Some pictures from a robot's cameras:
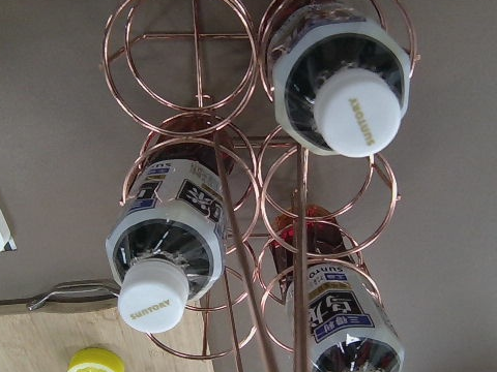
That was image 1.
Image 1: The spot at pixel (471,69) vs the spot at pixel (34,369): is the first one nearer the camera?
Yes.
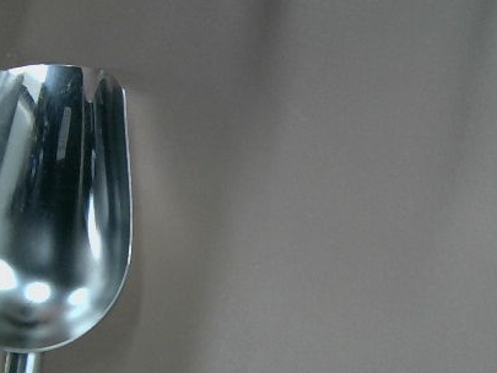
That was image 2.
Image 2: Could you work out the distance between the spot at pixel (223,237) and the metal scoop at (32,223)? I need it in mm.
95
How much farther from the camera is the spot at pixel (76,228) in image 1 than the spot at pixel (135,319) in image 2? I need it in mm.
140
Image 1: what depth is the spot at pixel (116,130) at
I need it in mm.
403
